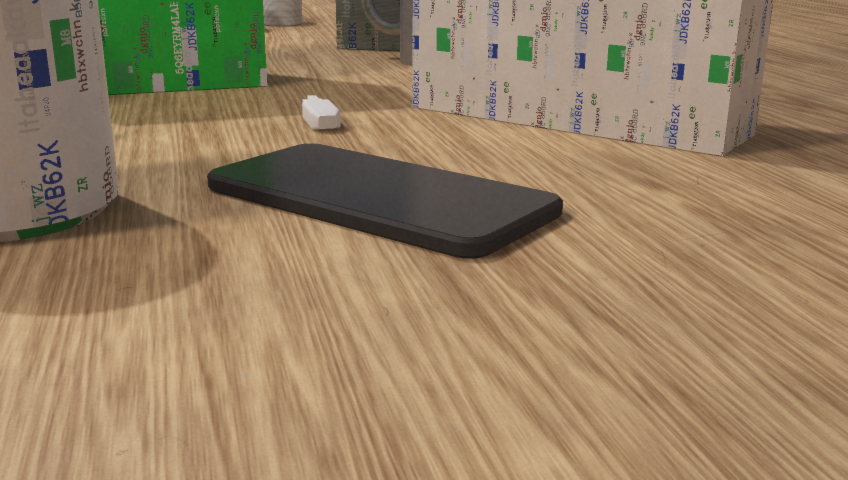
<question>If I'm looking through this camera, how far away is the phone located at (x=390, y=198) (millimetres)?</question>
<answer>About 383 mm.</answer>
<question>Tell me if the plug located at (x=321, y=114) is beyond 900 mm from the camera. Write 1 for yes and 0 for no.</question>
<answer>0</answer>
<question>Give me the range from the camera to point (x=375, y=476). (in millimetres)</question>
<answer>About 213 mm.</answer>
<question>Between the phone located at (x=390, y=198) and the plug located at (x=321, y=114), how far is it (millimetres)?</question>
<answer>About 153 mm.</answer>
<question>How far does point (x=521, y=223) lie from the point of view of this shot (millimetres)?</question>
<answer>About 359 mm.</answer>
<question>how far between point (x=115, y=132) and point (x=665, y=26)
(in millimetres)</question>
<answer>About 304 mm.</answer>
